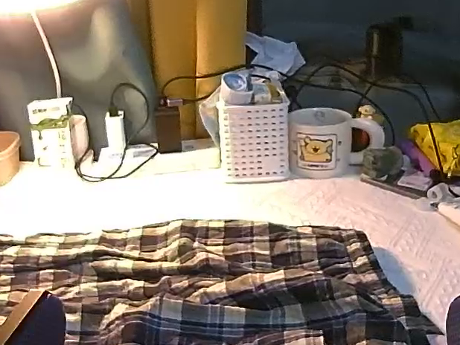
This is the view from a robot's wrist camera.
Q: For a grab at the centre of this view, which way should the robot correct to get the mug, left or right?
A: Right.
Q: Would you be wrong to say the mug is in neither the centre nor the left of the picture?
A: No.
